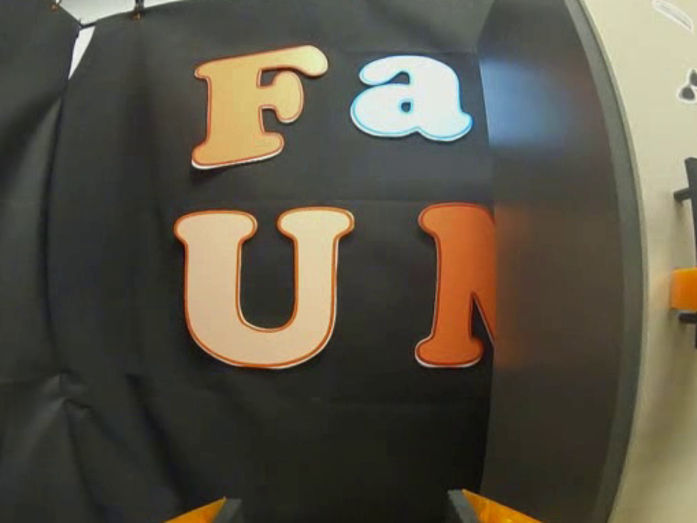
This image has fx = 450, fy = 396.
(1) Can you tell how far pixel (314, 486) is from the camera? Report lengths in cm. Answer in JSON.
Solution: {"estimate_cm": 69.5}
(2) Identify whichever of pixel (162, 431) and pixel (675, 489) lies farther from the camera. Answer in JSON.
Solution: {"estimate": "pixel (162, 431)"}
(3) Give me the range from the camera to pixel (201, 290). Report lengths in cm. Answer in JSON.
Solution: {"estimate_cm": 76.4}
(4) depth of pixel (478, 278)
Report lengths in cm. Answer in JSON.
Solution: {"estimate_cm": 71.6}
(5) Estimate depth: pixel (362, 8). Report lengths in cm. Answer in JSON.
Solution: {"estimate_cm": 88.6}
